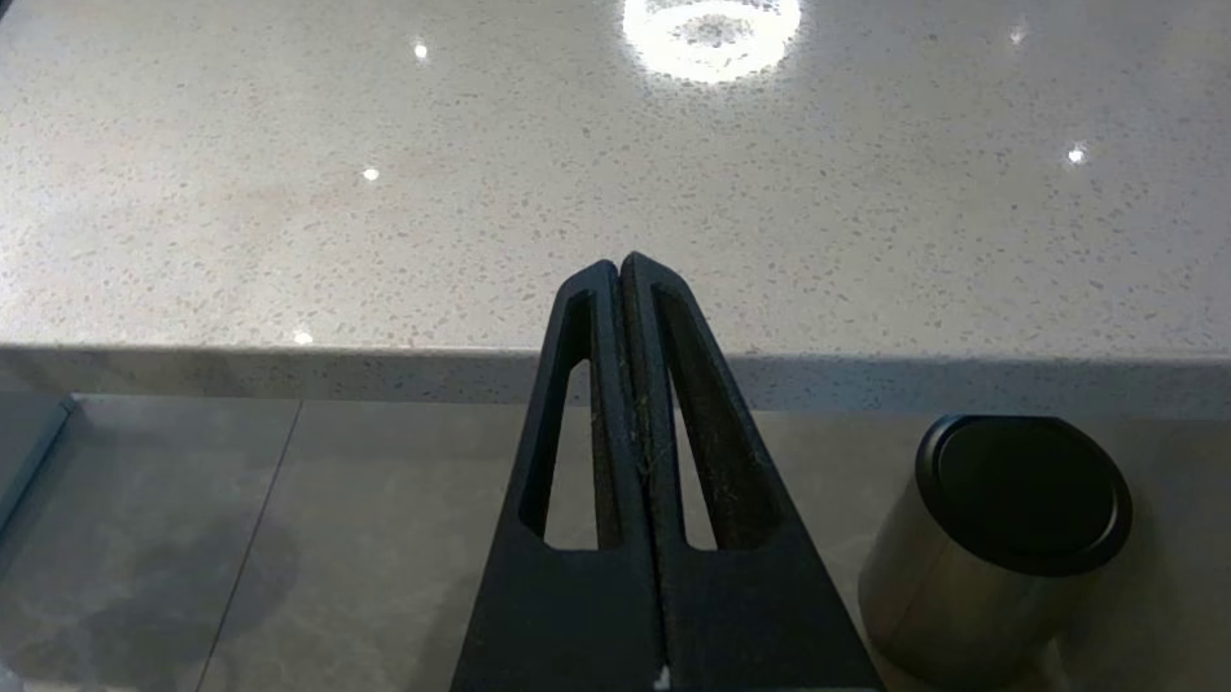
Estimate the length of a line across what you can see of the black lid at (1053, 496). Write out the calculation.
Physical size ≈ 19.9 cm
Opposite edges: (921, 496), (1129, 496)
Apparent size = 1129 - 921 = 208 px
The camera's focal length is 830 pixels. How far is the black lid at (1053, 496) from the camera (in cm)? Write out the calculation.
Depth = focal length * physical size / apparent size = 830 * 19.9 / 208 = 79.4 cm
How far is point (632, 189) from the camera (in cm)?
39.4
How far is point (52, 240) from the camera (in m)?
0.415
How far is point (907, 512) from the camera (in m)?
0.896
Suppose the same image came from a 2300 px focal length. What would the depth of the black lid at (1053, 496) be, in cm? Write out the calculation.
Depth = focal length * physical size / apparent size = 2300 * 19.9 / 208 = 220.0 cm
